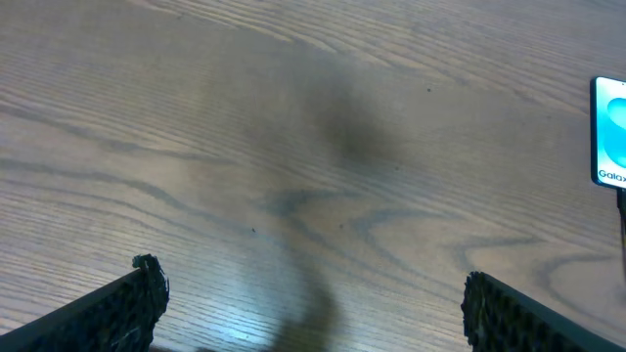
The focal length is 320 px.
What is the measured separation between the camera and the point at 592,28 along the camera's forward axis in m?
0.454

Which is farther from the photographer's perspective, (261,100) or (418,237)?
(261,100)

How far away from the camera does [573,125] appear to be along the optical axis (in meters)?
0.405

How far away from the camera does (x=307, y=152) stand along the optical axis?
0.372 metres

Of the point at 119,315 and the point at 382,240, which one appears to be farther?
the point at 382,240

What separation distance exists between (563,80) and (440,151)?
214 mm

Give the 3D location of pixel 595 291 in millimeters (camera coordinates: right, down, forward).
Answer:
(304, 126, 342)

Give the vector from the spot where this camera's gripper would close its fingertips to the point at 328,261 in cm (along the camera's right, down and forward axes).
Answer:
(1.4, 5.6, 24.1)

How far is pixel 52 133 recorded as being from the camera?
14.18 inches

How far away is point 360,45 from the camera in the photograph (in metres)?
0.422

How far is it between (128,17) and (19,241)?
29.7 cm

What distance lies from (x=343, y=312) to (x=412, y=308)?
72 millimetres

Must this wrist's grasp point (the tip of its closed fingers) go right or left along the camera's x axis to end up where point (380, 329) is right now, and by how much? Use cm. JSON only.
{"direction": "right", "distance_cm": 6.6}

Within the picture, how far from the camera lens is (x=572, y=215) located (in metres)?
0.367

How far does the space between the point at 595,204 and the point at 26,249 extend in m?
0.631

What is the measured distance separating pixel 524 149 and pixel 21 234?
0.575 meters

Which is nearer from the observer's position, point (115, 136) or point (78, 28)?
point (115, 136)

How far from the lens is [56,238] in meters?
0.327

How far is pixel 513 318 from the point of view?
0.246ft

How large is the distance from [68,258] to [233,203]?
0.568 feet

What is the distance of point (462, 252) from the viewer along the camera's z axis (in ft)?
1.138

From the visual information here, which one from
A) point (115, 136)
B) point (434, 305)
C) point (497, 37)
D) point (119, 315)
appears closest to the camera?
point (119, 315)

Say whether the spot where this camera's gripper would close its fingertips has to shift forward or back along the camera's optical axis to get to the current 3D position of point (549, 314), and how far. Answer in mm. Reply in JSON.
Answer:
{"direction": "back", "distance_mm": 27}

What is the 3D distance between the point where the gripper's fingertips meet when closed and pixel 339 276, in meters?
0.249

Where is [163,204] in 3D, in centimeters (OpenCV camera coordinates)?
(-16.5, 3.1, 34.3)

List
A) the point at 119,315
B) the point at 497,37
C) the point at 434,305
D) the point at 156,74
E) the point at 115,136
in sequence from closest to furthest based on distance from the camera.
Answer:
the point at 119,315 → the point at 434,305 → the point at 115,136 → the point at 156,74 → the point at 497,37

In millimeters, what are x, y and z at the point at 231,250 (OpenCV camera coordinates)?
(-89, 78, 334)
